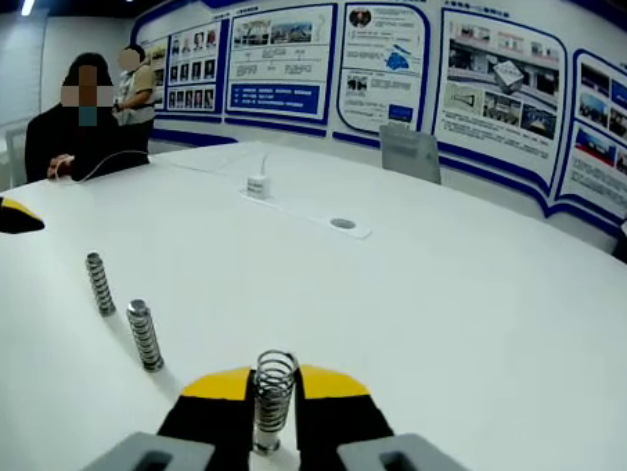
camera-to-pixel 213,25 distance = 7.9ft
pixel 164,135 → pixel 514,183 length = 13.2ft
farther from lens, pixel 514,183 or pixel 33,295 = pixel 514,183
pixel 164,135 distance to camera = 11.3ft
